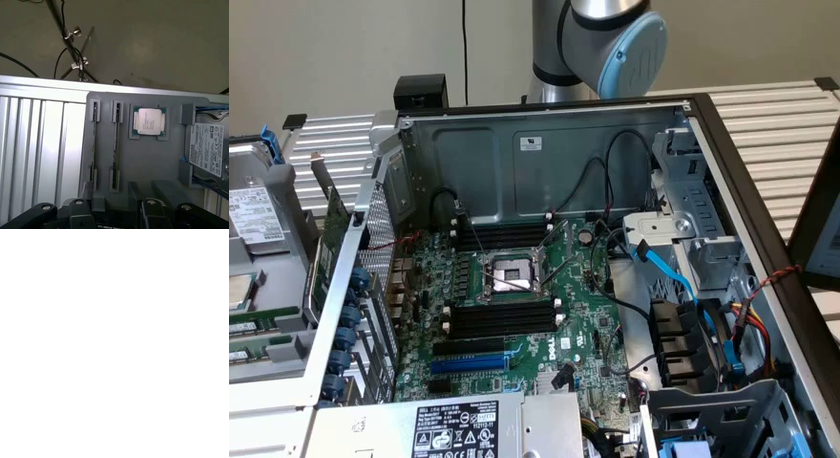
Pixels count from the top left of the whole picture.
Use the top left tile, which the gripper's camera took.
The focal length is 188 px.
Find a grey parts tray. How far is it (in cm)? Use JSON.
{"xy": [148, 162], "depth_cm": 31.5}
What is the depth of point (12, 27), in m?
1.19
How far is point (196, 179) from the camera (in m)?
0.27
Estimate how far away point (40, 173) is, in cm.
32.5
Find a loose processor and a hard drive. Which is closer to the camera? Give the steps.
Loose processor: at (149, 121), depth ≈ 30.1 cm
Hard drive: at (213, 148), depth ≈ 23.4 cm
Comparison: 23.4 < 30.1
Answer: hard drive
